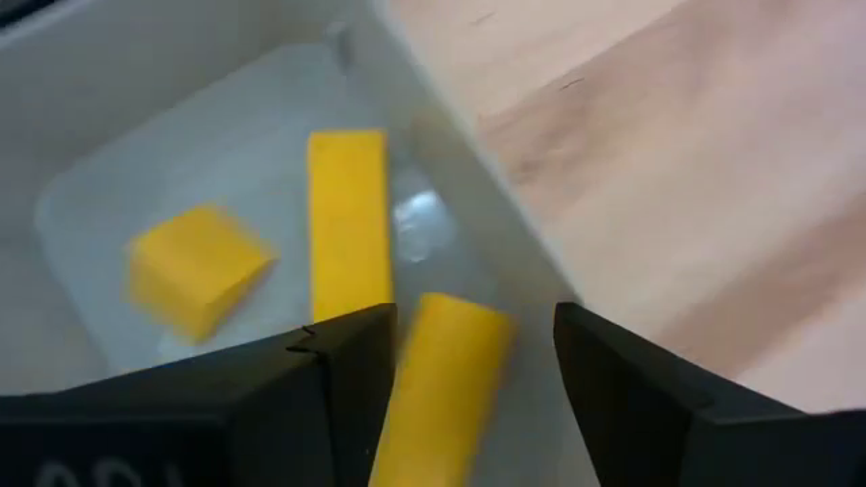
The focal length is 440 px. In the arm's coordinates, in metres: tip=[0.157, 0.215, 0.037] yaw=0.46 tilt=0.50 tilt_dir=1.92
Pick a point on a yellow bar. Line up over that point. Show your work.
Yellow bar: at (440, 386)
Where the gripper would land: (471, 323)
Error right in the picture ≈ -0.008 m
Error up in the picture ≈ -0.017 m
Picture right, in the arm's axes = (cos(yaw), sin(yaw)) = (cos(0.46), sin(0.46)) = (0.896, 0.444)
Picture up, in the arm's axes = (-sin(yaw), cos(yaw)) = (-0.444, 0.896)
Move = error right * picture right + error up * picture up = -0.008 * (0.896, 0.444) + (-0.017) * (-0.444, 0.896) = (0.000, -0.019) m
New position = tip + move = (0.157, 0.215) + (0.000, -0.019) = (0.157, 0.196) m
Distance to move = sqrt(0.000^2 + (-0.019)^2) = 0.019 m
Lined up already (within 0.02 m)? 0.019 < 0.02, so yes
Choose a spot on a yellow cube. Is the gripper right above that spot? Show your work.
Yellow cube: at (196, 264)
Where the gripper would land: (471, 323)
Error right in the picture ≈ -0.083 m
Error up in the picture ≈ 0.018 m
Picture right, in the arm's axes = (cos(yaw), sin(yaw)) = (cos(0.46), sin(0.46)) = (0.896, 0.444)
Picture up, in the arm's axes = (-sin(yaw), cos(yaw)) = (-0.444, 0.896)
Move = error right * picture right + error up * picture up = -0.083 * (0.896, 0.444) + 0.018 * (-0.444, 0.896) = (-0.082, -0.021) m
New position = tip + move = (0.157, 0.215) + (-0.082, -0.021) = (0.075, 0.194) m
Distance to move = sqrt((-0.082)^2 + (-0.021)^2) = 0.085 m
Lined up (within 0.02 m)? 0.085 >= 0.02, so no
